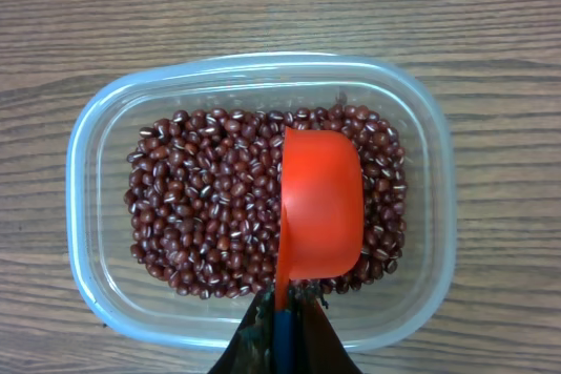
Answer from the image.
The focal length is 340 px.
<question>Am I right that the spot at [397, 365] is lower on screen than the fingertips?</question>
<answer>yes</answer>
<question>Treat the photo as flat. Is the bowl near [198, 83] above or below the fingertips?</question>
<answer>above</answer>
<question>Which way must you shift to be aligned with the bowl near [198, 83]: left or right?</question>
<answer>left</answer>
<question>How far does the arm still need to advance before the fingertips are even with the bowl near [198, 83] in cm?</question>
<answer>~7.3cm</answer>
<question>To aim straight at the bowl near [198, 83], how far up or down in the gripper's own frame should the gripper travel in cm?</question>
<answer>up: 5.0cm</answer>
